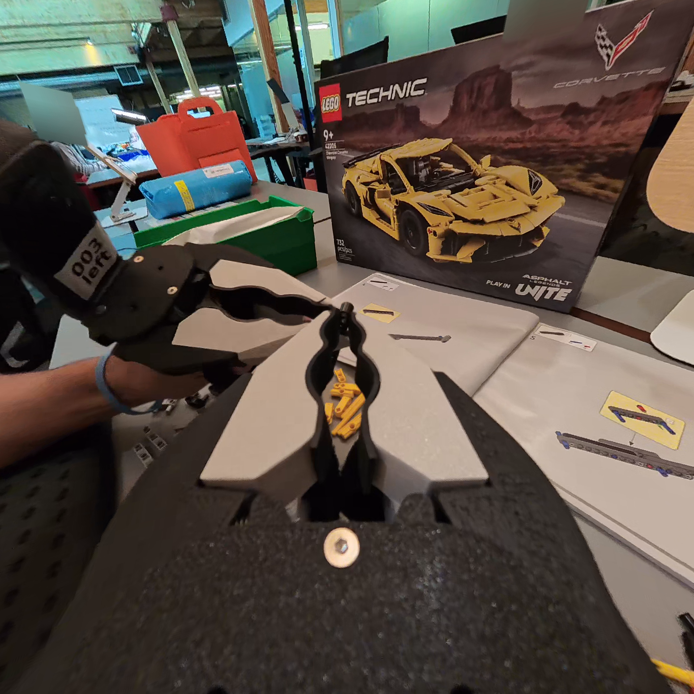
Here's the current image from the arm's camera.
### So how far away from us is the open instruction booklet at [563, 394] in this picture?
27 centimeters.

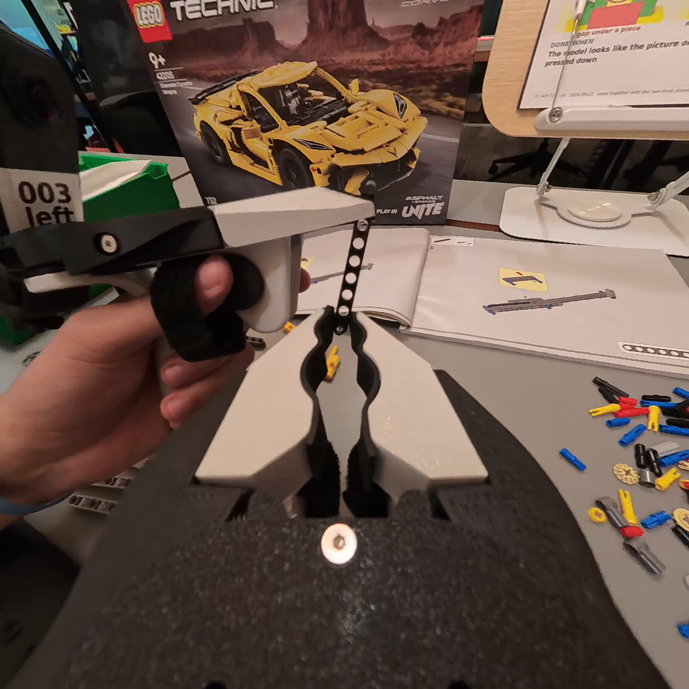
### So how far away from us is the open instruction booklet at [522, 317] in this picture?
29 centimeters.

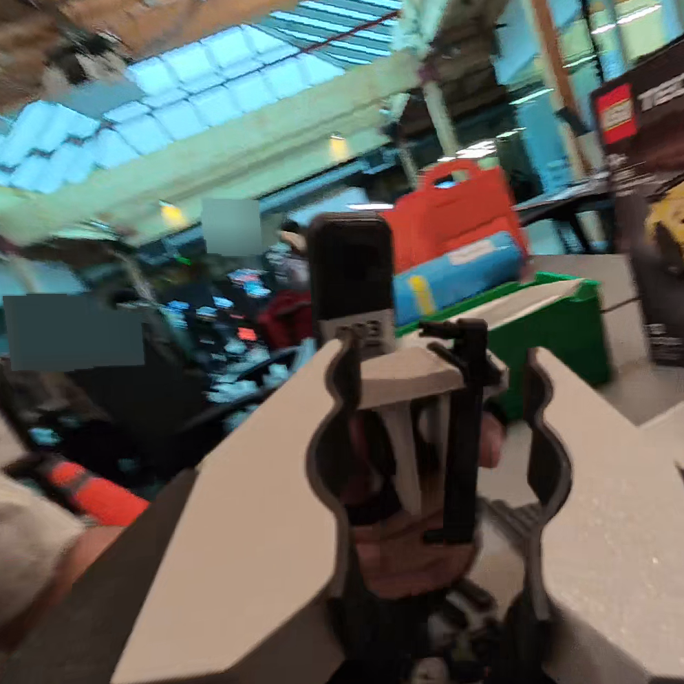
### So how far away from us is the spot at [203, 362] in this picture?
479 centimeters.

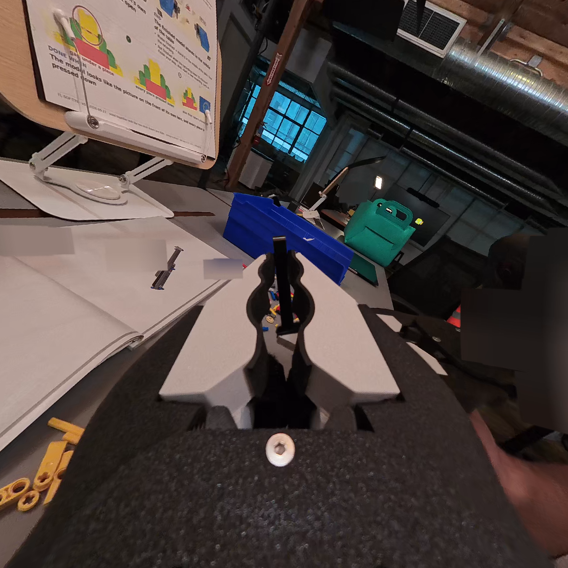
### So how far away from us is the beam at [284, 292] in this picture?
14 centimeters.

